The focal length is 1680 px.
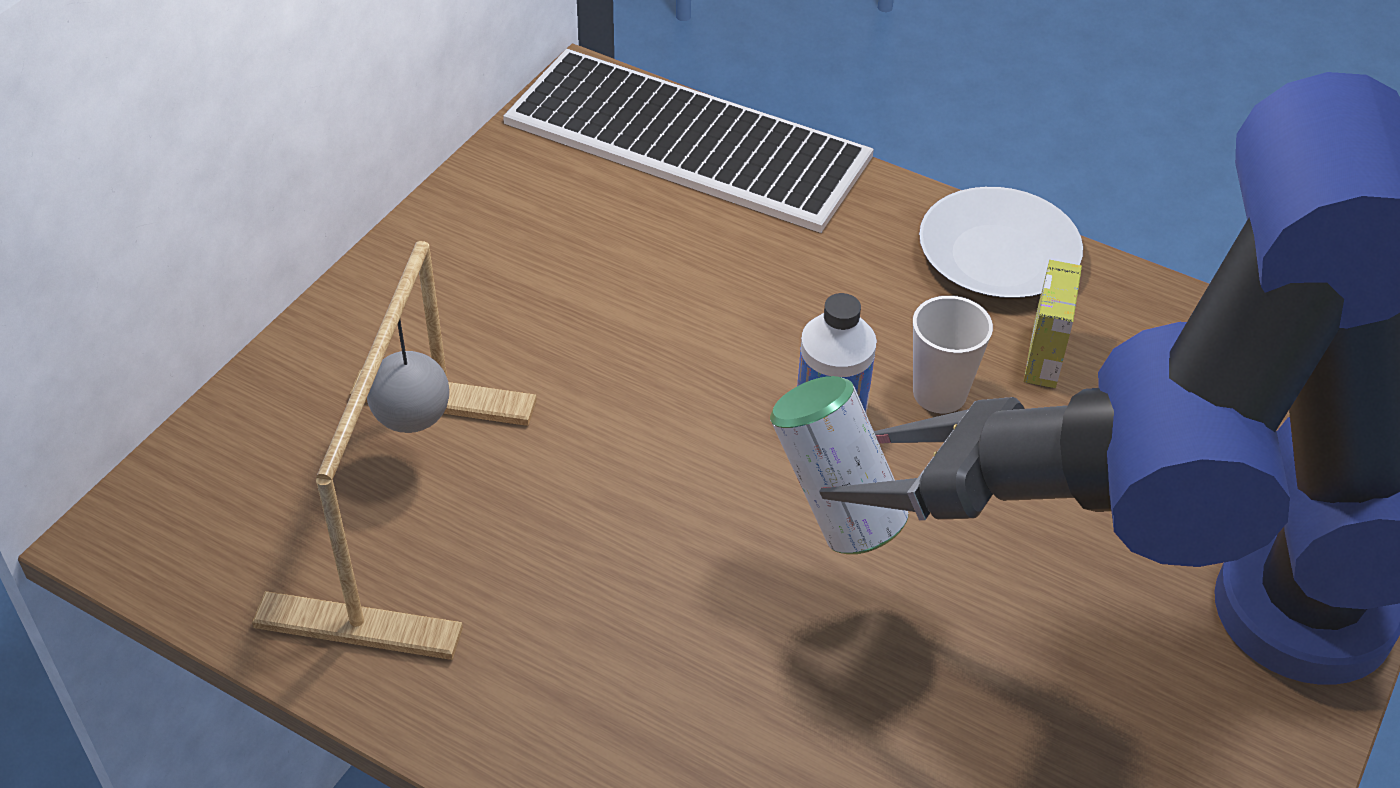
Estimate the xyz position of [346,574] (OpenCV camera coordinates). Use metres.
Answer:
(-0.263, 0.135, 1.252)

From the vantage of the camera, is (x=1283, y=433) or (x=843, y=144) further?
(x=843, y=144)

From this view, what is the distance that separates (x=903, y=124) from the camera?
2919 mm

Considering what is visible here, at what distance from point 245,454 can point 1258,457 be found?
83.7 cm

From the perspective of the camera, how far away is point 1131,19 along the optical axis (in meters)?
3.142

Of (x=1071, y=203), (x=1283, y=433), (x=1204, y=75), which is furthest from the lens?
(x=1204, y=75)

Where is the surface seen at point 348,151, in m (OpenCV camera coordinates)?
(-0.322, -0.222, 1.541)

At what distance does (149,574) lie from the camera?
1346 millimetres

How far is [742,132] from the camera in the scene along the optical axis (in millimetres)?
1709

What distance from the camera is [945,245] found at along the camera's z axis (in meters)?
1.614

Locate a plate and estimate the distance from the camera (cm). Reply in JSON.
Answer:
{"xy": [998, 240], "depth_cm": 162.6}

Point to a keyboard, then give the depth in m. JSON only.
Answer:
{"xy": [692, 139], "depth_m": 1.700}

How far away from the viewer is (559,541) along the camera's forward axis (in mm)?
1376

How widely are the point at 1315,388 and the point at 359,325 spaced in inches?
33.01

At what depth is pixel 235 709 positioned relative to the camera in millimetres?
1758

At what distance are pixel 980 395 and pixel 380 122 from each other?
0.608 metres

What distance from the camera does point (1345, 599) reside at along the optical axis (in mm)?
1232

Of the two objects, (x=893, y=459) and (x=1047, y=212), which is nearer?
(x=893, y=459)

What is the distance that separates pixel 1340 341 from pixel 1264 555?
319mm
